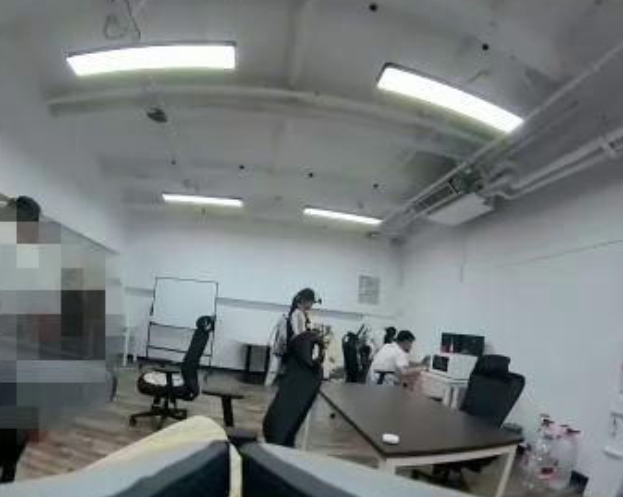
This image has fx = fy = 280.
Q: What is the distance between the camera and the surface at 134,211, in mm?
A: 5281
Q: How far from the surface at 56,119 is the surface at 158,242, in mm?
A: 3090
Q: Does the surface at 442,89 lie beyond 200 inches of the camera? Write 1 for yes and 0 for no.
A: 0
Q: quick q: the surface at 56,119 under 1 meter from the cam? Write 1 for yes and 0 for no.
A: 0
